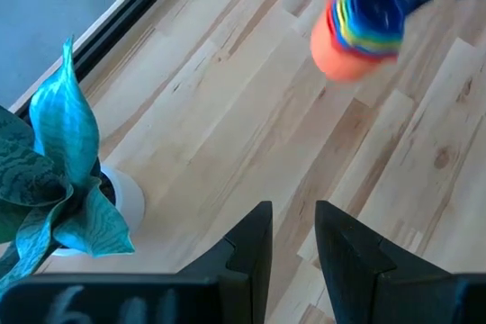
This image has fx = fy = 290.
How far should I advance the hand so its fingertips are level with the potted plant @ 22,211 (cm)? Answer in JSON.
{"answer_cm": 8.7}
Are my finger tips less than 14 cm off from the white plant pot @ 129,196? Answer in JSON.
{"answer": false}
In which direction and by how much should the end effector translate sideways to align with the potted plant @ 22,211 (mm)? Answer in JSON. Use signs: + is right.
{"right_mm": -189}
